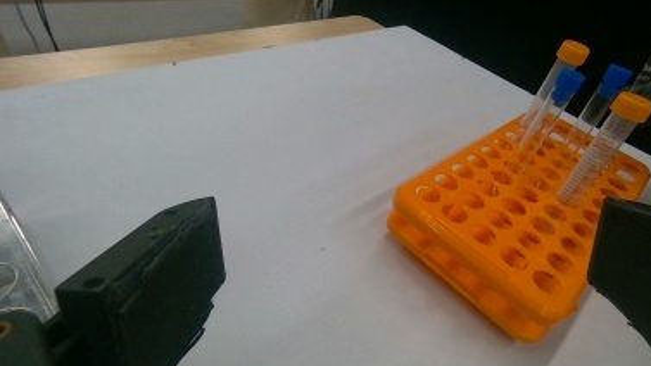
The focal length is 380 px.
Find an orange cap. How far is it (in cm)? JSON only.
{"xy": [631, 104], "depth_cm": 22.6}
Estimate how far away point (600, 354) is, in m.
0.245
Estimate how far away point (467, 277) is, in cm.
23.7
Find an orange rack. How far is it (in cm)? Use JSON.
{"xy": [479, 216], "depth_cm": 24.5}
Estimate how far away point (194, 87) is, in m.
0.374
